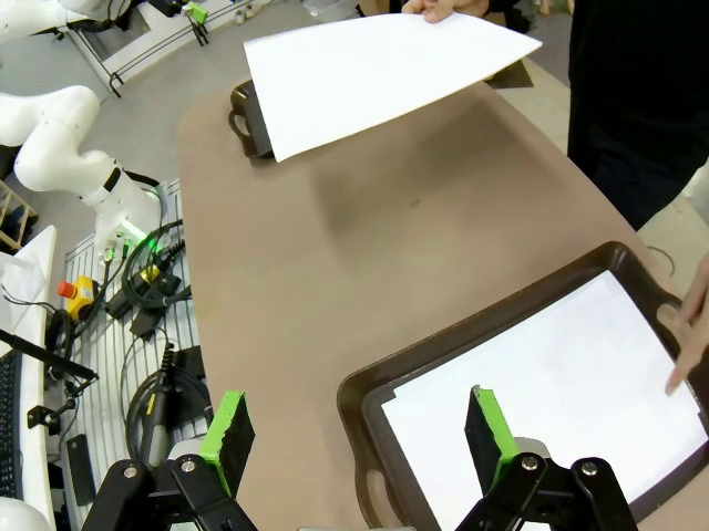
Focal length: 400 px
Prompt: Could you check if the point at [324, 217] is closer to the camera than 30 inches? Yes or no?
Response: yes

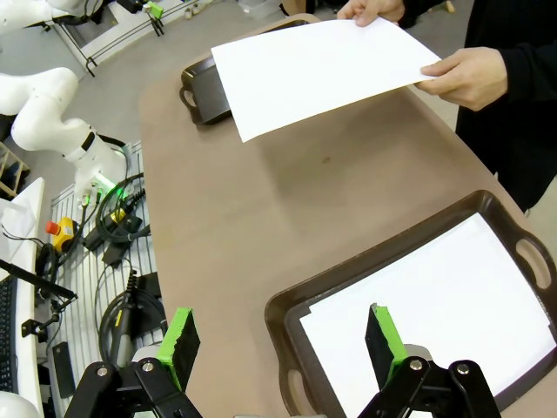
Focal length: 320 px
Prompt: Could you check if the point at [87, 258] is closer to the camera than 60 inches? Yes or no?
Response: yes

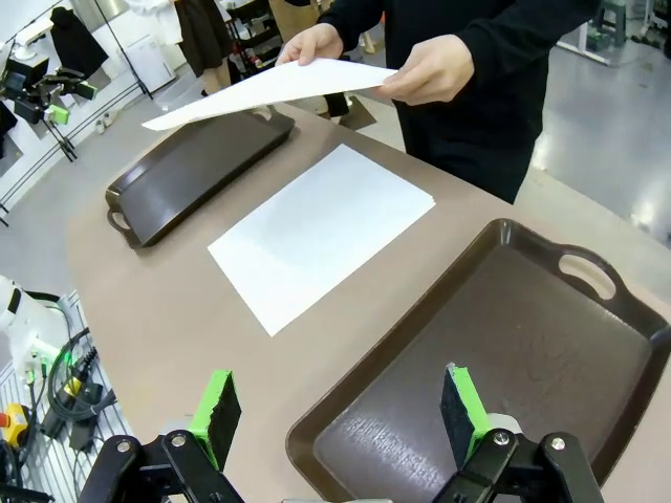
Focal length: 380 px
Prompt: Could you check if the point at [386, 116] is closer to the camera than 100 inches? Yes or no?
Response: yes

